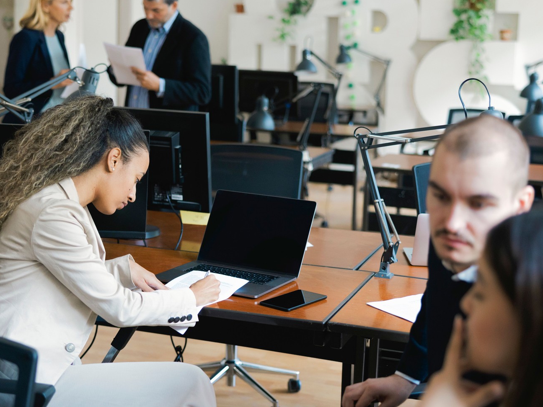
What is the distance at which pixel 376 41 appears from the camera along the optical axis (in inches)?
302

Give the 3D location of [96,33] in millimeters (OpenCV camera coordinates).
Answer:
(-1827, -1770, 7616)

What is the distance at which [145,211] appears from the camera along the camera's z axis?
252cm

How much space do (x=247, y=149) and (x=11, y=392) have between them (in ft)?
6.72

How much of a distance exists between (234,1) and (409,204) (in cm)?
498

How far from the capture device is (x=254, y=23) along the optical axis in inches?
312

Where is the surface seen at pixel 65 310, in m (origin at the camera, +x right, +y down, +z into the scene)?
(-0.48, 0.25, 1.70)

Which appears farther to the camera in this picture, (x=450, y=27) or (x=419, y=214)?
(x=450, y=27)

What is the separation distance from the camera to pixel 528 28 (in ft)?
23.5

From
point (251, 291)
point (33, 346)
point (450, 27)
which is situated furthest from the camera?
point (450, 27)

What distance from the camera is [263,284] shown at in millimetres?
2074

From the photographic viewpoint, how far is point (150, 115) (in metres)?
2.54

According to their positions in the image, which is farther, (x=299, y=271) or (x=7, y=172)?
(x=299, y=271)

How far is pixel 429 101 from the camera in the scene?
24.9 feet

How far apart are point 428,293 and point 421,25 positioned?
6462mm

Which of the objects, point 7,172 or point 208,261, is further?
point 208,261

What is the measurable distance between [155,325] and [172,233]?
2.47ft

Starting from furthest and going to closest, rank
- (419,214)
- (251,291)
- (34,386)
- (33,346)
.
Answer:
1. (419,214)
2. (251,291)
3. (33,346)
4. (34,386)

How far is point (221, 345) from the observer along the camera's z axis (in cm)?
352

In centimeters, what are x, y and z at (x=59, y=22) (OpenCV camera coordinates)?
(-124, -106, 426)

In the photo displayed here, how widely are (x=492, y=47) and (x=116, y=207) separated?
6.09m

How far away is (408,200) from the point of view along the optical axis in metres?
3.94

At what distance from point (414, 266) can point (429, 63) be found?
547 centimetres
